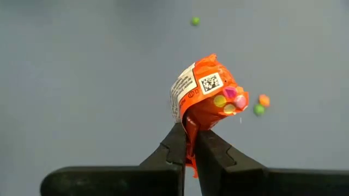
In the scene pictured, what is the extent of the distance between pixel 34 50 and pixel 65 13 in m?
0.091

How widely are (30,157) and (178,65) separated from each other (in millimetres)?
234

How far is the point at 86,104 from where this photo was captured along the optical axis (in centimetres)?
24.7

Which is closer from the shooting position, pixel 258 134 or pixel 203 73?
pixel 203 73

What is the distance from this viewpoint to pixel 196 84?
0.277ft

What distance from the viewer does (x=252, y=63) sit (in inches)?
11.72

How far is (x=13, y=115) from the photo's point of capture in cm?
23.3

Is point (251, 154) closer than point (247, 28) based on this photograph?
Yes

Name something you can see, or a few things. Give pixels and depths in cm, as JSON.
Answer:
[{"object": "orange candy", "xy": [205, 95], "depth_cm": 7.9}, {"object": "blue bench", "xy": [82, 70], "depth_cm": 26.9}]

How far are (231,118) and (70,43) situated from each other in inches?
11.13

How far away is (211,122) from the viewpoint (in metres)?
0.088

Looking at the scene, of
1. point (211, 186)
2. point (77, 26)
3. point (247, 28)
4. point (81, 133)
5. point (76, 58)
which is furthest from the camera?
point (247, 28)

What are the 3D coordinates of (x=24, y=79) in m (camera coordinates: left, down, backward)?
(0.221, -0.029, -0.256)

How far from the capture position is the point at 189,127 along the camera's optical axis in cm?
9.2

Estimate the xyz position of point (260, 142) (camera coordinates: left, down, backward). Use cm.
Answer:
(-11.8, 6.0, -24.2)

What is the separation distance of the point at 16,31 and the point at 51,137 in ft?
0.665

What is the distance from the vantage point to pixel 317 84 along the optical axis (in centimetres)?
29.0

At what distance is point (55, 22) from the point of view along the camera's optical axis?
30.4cm
